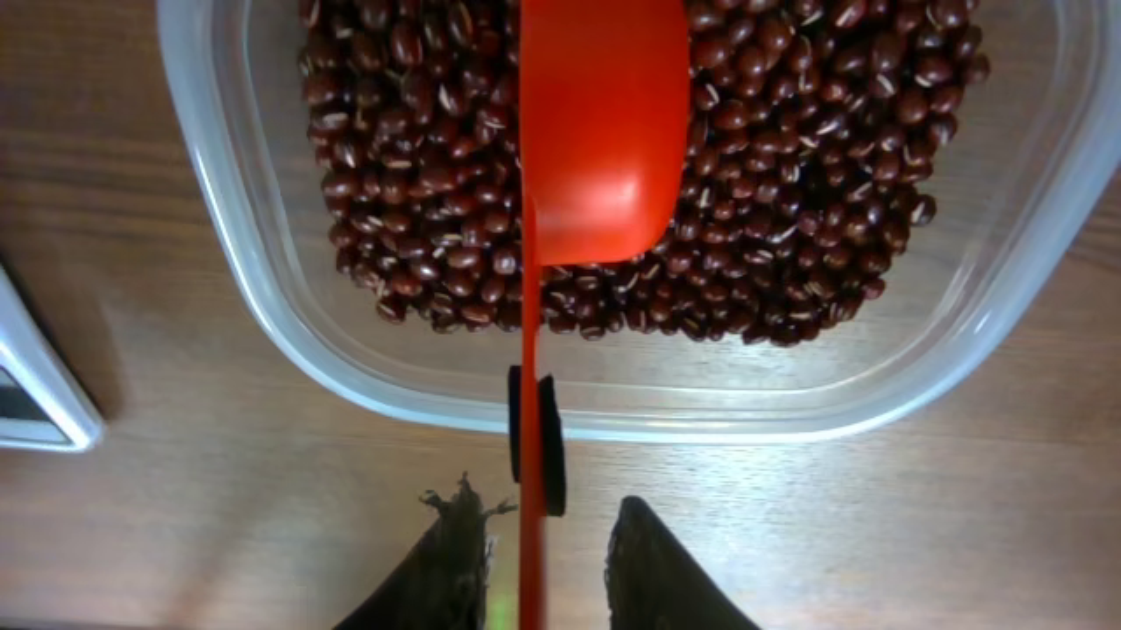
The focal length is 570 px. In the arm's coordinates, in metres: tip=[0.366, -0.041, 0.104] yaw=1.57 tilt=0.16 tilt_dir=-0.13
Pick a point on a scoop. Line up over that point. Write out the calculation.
Scoop: at (605, 46)
Where the gripper would land: (562, 315)
Error right in the image ≈ 0.007 m
Error up in the image ≈ 0.067 m
Image right, in the arm's axes = (cos(yaw), sin(yaw)) = (cos(1.57), sin(1.57)) = (0.001, 1.000)
Image up, in the arm's axes = (-sin(yaw), cos(yaw)) = (-1.000, 0.001)
Move = error right × image right + error up × image up = 0.007 × (0.001, 1.000) + 0.067 × (-1.000, 0.001) = (-0.067, 0.007) m
New position = tip + move = (0.366, -0.041) + (-0.067, 0.007) = (0.299, -0.034) m
Distance to move = √((-0.067)² + 0.007²) = 0.067 m
Lined up before moving (within 0.02 m)? 0.067 ≥ 0.02, so no
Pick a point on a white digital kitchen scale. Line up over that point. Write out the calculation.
White digital kitchen scale: at (48, 413)
Where the gripper would land: (562, 315)
Error right in the image ≈ -0.207 m
Error up in the image ≈ -0.079 m
Image right, in the arm's axes = (cos(yaw), sin(yaw)) = (cos(1.57), sin(1.57)) = (0.001, 1.000)
Image up, in the arm's axes = (-sin(yaw), cos(yaw)) = (-1.000, 0.001)
Move = error right × image right + error up × image up = -0.207 × (0.001, 1.000) + (-0.079) × (-1.000, 0.001) = (0.079, -0.207) m
New position = tip + move = (0.366, -0.041) + (0.079, -0.207) = (0.445, -0.248) m
Distance to move = √(0.079² + (-0.207)²) = 0.222 m
Lined up before moving (within 0.02 m)? 0.222 ≥ 0.02, so no
